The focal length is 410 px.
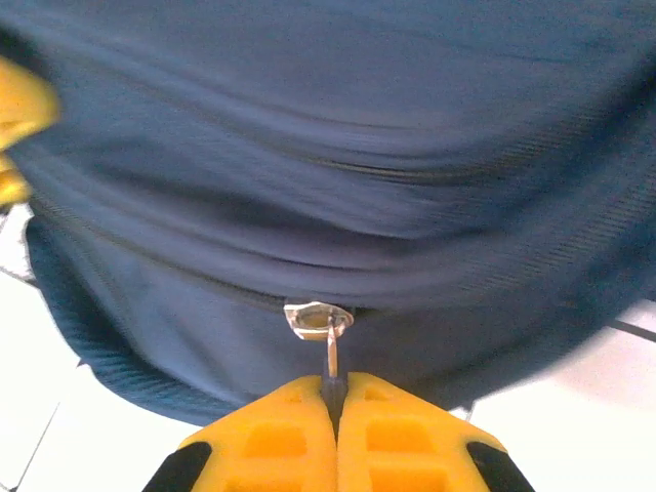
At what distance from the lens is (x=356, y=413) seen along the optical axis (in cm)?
7.2

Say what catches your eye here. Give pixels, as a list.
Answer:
- slider (319, 319)
- bag (309, 154)

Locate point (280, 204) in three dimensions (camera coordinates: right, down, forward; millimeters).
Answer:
(-13, -12, 109)

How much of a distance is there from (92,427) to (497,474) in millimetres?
228

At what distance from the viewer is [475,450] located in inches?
2.37

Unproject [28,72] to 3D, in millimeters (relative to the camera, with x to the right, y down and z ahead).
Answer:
(-95, -57, 128)

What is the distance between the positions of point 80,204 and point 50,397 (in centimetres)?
15.9

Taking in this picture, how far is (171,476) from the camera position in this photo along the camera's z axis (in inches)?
2.20

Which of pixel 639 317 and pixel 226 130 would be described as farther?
pixel 639 317

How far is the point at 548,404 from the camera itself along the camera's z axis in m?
0.17

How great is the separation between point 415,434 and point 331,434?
1.5 centimetres

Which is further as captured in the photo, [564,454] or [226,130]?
[564,454]

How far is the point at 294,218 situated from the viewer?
0.11m

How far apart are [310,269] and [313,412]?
0.134ft

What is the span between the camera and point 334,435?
6.7 centimetres

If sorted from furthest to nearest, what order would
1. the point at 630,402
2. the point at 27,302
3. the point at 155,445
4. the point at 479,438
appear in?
the point at 27,302
the point at 155,445
the point at 630,402
the point at 479,438

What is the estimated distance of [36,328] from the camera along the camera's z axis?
0.775 ft

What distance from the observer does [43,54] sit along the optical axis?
0.12 meters
